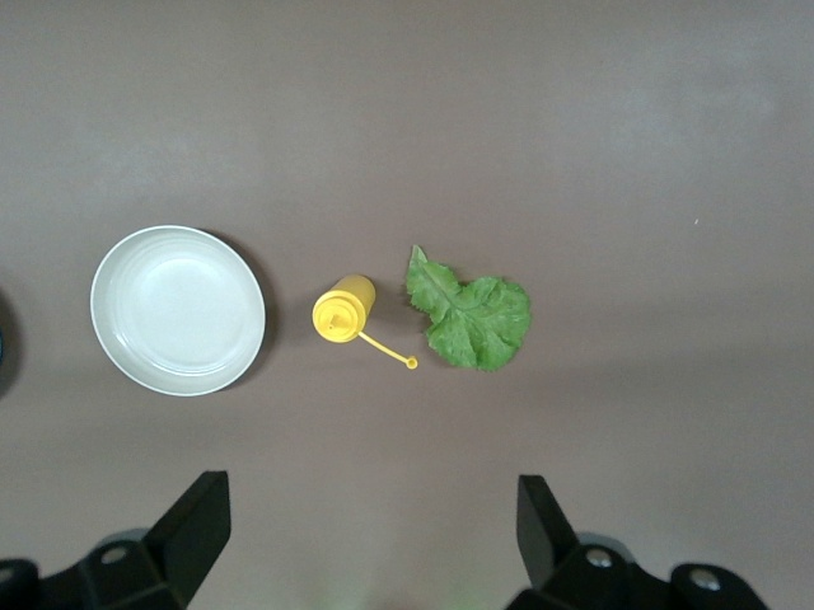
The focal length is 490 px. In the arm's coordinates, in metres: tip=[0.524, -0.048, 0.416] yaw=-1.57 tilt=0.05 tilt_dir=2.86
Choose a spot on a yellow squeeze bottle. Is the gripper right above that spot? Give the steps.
Yellow squeeze bottle: at (344, 308)
Where the gripper would land: (402, 300)
Gap right in the picture: about -0.047 m
Gap up in the picture: about 0.016 m
Picture right, in the arm's axes = (cos(yaw), sin(yaw)) = (cos(-1.57), sin(-1.57)) = (0.001, -1.000)
Picture up, in the arm's axes = (-sin(yaw), cos(yaw)) = (1.000, 0.001)
Move = gap right * picture right + gap up * picture up = -0.047 * (0.001, -1.000) + 0.016 * (1.000, 0.001) = (0.016, 0.047) m
Goal = tip + move = (0.524, -0.048) + (0.016, 0.047) = (0.540, -0.001) m
Distance to move = sqrt(0.016^2 + 0.047^2) = 0.050 m
Lined up (within 0.02 m)? 0.050 >= 0.02, so no
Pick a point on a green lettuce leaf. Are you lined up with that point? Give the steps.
Green lettuce leaf: at (481, 318)
Where the gripper would land: (402, 300)
Gap right in the picture: about 0.091 m
Gap up in the picture: about -0.020 m
Picture right, in the arm's axes = (cos(yaw), sin(yaw)) = (cos(-1.57), sin(-1.57)) = (0.001, -1.000)
Picture up, in the arm's axes = (-sin(yaw), cos(yaw)) = (1.000, 0.001)
Move = gap right * picture right + gap up * picture up = 0.091 * (0.001, -1.000) + (-0.020) * (1.000, 0.001) = (-0.020, -0.091) m
Goal = tip + move = (0.524, -0.048) + (-0.020, -0.091) = (0.504, -0.139) m
Distance to move = sqrt((-0.020)^2 + (-0.091)^2) = 0.093 m
Lined up (within 0.02 m)? 0.093 >= 0.02, so no
